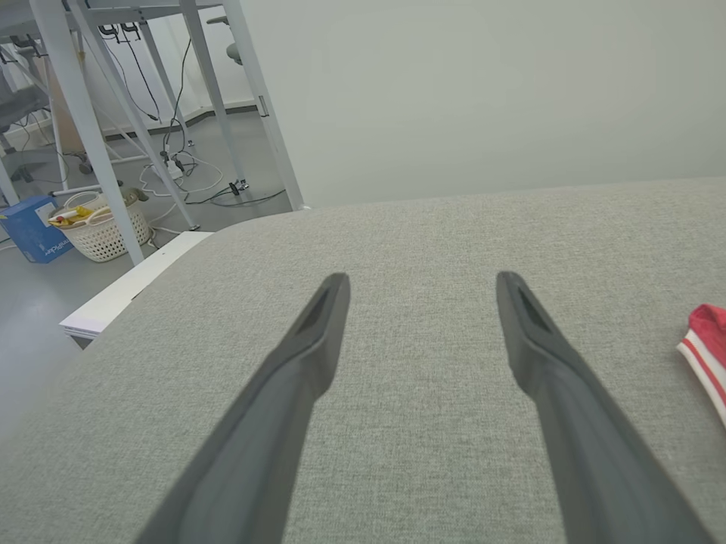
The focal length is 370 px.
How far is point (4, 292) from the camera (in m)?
1.29
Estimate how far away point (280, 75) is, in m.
0.61
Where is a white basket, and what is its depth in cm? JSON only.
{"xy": [94, 235], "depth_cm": 120.1}
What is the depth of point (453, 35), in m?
0.54
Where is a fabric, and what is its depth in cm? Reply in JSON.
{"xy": [423, 471], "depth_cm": 18.4}
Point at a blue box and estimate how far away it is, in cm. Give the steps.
Location: (40, 240)
Edges: (22, 201), (51, 260)
Span in pixels = √((51 − 22)² + (260 − 201)²) = 66 px
True span ≈ 23.8 cm
Distance = focal length × true span / span in pixels = 370 × 23.8 / 66 = 133.4 cm
